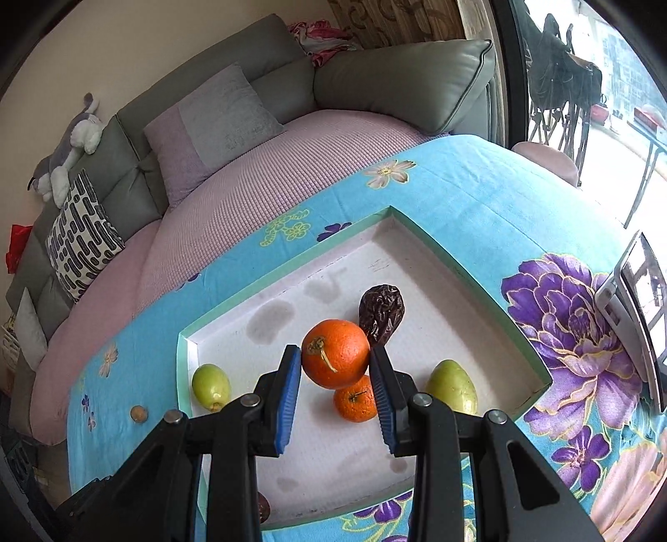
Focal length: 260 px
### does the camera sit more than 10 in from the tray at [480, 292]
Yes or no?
no

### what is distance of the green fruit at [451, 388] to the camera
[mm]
138 mm

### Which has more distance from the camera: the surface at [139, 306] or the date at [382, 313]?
the surface at [139, 306]

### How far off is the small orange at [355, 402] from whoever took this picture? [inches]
6.3 in

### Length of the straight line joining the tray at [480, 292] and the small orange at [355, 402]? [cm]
12.6 cm

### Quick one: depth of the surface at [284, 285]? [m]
0.278 m

